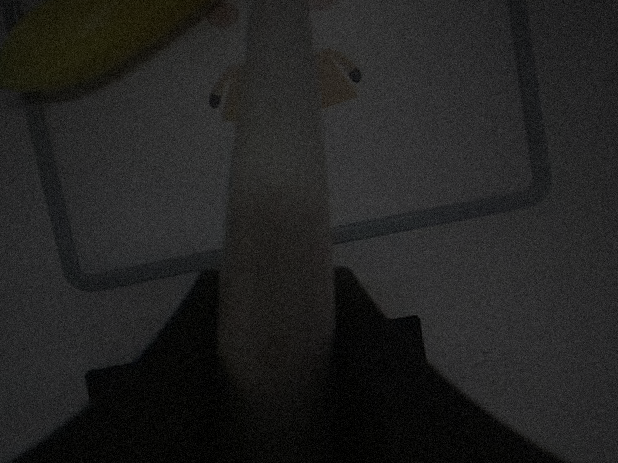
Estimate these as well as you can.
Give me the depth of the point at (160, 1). 9.1 inches
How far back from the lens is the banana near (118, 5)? 9.0 inches
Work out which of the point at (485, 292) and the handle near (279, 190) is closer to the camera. The handle near (279, 190)
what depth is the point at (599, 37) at 10.7 inches
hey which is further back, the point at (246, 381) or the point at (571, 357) The point at (571, 357)
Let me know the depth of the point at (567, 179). 11.1 inches
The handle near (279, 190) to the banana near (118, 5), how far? 6.6 inches
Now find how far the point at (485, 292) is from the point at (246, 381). 8.7 inches
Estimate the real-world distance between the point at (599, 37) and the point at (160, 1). 7.4 inches
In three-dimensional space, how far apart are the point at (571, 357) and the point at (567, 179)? 3.3 inches
